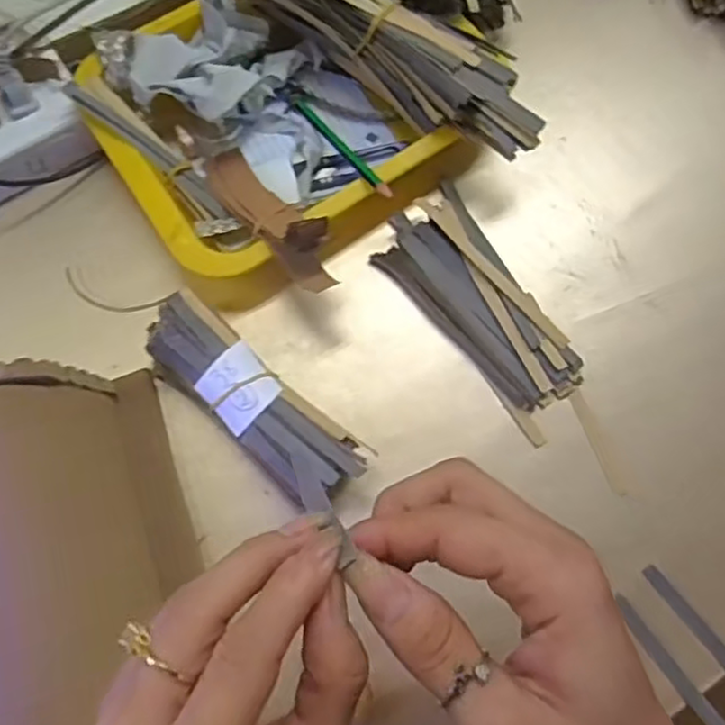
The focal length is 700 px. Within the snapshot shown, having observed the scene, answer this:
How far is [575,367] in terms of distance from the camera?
0.435m

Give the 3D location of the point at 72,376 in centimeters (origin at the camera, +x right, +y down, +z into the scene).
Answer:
(-15.8, 0.7, 38.8)

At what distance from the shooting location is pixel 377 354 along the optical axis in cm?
45.1

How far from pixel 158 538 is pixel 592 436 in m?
0.262

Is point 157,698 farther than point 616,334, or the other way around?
point 616,334

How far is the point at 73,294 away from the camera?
0.467 m

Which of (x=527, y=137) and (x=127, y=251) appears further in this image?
(x=127, y=251)

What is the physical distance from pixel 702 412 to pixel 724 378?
0.027 m

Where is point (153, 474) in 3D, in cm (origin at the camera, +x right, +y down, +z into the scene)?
(-12.4, 6.4, 42.6)

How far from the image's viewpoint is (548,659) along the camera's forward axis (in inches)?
8.50

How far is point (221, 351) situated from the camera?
0.418m

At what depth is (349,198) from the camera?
17.09 inches

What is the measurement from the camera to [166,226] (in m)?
0.431

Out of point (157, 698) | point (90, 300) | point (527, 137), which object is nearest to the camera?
point (157, 698)

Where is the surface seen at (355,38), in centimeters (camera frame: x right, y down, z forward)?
(-0.5, -21.4, 44.2)

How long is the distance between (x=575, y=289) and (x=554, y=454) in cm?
10.9

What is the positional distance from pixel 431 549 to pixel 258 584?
54 millimetres

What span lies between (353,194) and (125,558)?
248mm

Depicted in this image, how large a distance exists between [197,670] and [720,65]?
0.528 meters

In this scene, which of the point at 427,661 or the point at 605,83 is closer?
the point at 427,661

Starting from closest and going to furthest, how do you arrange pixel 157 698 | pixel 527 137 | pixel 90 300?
1. pixel 157 698
2. pixel 527 137
3. pixel 90 300

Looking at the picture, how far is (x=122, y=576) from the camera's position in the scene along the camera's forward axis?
397mm

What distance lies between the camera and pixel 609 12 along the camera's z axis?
520mm
